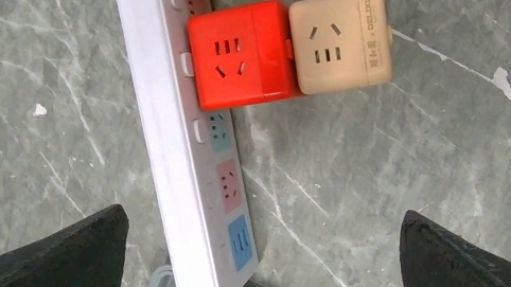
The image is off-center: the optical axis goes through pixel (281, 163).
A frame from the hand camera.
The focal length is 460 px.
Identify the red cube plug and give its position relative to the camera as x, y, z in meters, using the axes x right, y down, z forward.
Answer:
[-0.024, -0.075, 0.274]
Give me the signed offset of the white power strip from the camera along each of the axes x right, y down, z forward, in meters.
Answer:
[-0.055, -0.013, 0.278]
